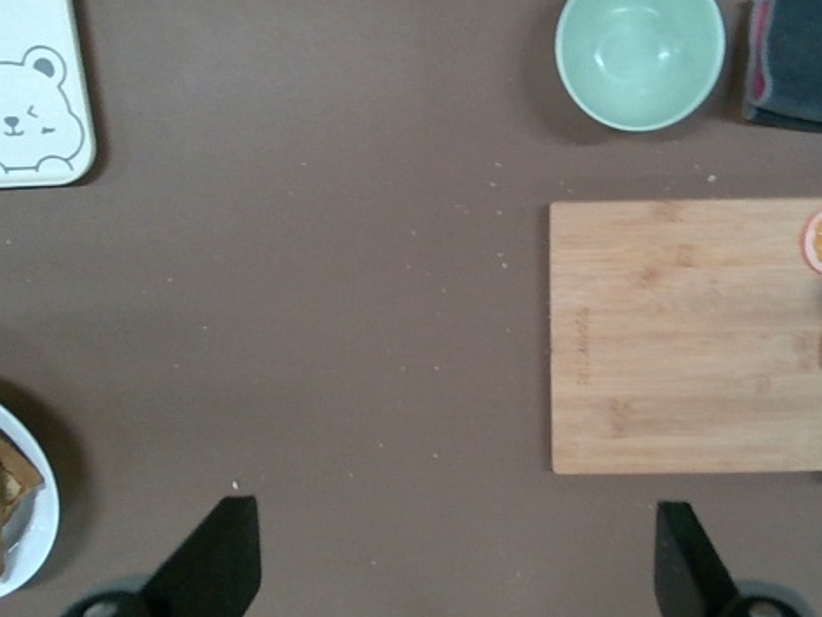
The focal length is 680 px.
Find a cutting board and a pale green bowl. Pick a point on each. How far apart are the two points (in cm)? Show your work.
Cutting board: at (690, 305), depth ≈ 55.7 cm
Pale green bowl: at (640, 26), depth ≈ 51.2 cm
Gap in the image plane ≈ 22.0 cm
Depth gap = 55.7 − 51.2 = 4.5 cm
Distance = √(gap in the image plane² + depth gap²) = √(22.0² + 4.5²) = 22.5 cm
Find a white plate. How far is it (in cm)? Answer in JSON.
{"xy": [30, 529], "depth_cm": 60.3}
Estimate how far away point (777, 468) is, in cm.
58.4
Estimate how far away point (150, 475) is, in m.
0.616
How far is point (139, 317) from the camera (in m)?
0.587
